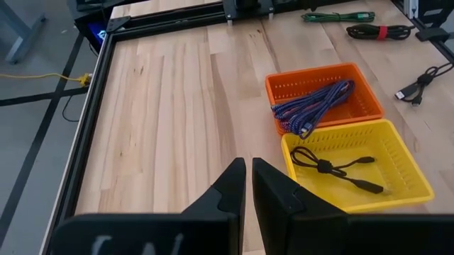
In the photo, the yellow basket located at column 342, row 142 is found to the right of the gripper.
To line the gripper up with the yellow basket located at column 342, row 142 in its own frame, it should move 16 cm to the right and 8 cm down.
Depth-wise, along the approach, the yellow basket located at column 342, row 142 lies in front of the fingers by 22 cm.
